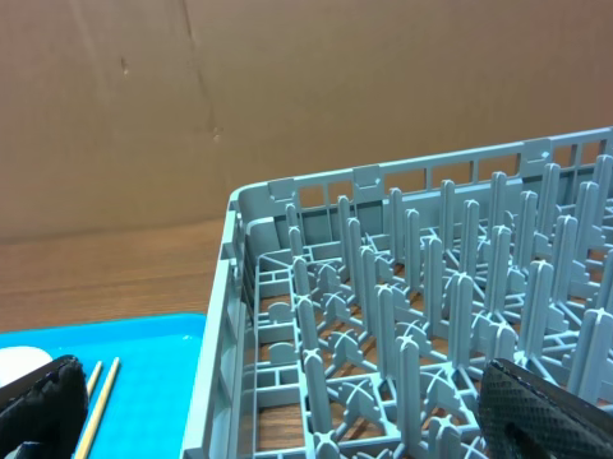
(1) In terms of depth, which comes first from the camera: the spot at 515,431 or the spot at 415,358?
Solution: The spot at 515,431
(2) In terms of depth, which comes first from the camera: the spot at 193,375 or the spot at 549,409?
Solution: The spot at 549,409
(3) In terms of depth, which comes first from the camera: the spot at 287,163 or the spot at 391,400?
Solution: The spot at 391,400
